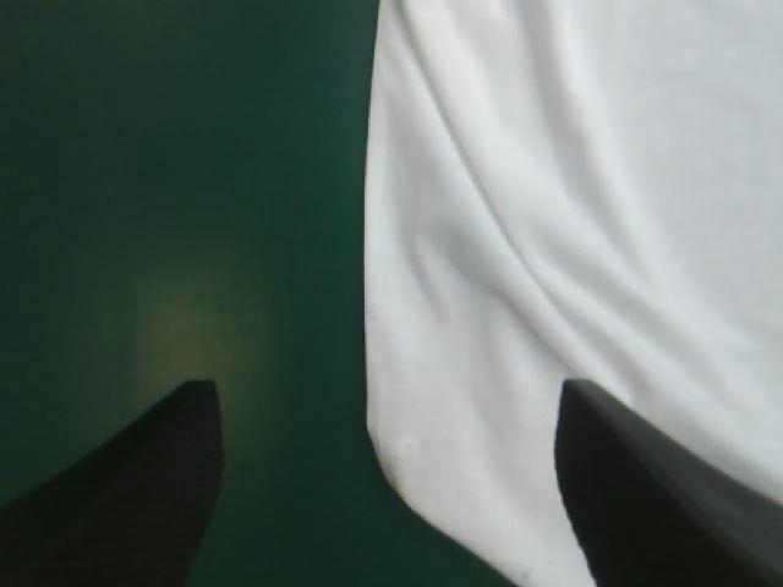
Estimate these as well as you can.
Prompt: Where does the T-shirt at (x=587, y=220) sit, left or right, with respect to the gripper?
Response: Right

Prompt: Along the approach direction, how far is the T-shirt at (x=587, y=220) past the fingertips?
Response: Approx. 14.6 centimetres

